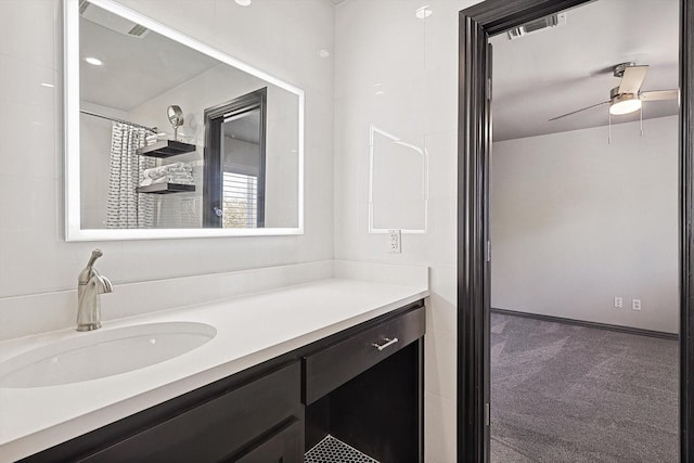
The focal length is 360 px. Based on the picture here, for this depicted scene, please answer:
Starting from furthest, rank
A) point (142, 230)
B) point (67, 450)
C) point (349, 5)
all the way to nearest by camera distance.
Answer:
point (349, 5), point (142, 230), point (67, 450)

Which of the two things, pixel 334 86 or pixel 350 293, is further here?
pixel 334 86

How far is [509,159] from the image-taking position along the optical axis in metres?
5.03

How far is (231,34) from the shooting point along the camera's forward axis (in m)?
1.54

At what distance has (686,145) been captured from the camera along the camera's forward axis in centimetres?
120

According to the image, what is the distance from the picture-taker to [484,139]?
5.22 feet

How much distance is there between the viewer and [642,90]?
3.37 meters

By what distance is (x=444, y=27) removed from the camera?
5.44ft

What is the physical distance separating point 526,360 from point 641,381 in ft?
2.59

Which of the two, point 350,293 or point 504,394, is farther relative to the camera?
point 504,394

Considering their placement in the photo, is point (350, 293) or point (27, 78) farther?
point (350, 293)

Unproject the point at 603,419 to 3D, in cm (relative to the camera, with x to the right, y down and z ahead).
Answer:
(155, 113, 219)

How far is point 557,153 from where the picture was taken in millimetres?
4621

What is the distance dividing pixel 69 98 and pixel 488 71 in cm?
158

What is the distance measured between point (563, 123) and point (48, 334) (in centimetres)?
486

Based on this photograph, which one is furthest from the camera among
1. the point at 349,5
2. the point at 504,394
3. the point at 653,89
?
the point at 653,89

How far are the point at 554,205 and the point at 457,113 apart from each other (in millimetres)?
3751

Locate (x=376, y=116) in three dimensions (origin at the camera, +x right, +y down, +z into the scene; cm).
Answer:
(15, -59, 188)

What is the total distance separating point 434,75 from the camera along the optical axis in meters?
1.69

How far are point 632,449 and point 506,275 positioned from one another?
10.8 feet

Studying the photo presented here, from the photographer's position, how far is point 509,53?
2.59 meters

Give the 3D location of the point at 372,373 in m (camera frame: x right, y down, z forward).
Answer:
(0.12, 0.70, 1.78)

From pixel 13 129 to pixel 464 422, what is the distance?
74.1 inches
